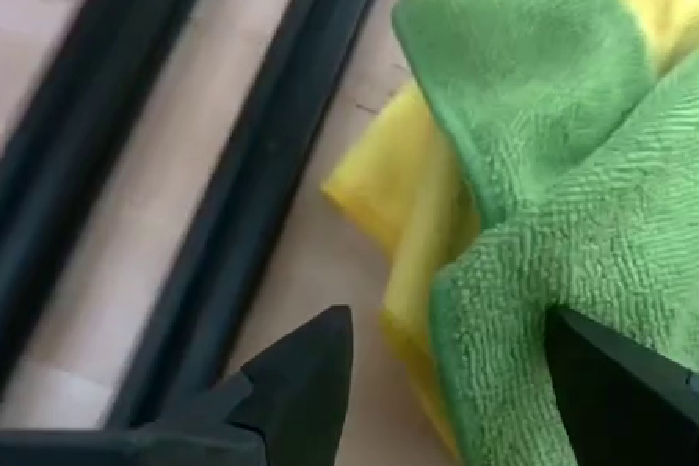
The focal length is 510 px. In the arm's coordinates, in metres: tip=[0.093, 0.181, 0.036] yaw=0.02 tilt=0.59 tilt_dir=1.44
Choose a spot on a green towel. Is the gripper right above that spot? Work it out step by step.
Green towel: pixel (693, 193)
Where the gripper would land: (456, 333)
Gap right in the picture ≈ 0.054 m
Gap up in the picture ≈ 0.030 m
Picture right, in the arm's axes = (cos(yaw), sin(yaw)) = (cos(0.02), sin(0.02)) = (1.000, 0.020)
Picture up, in the arm's axes = (-sin(yaw), cos(yaw)) = (-0.020, 1.000)
Move = gap right × picture right + gap up × picture up = 0.054 × (1.000, 0.020) + 0.030 × (-0.020, 1.000) = (0.053, 0.031) m
Goal = tip + move = (0.093, 0.181) + (0.053, 0.031) = (0.146, 0.212) m
Length of the move = √(0.053² + 0.031²) = 0.061 m
Lined up (within 0.02 m)? 0.061 ≥ 0.02, so no
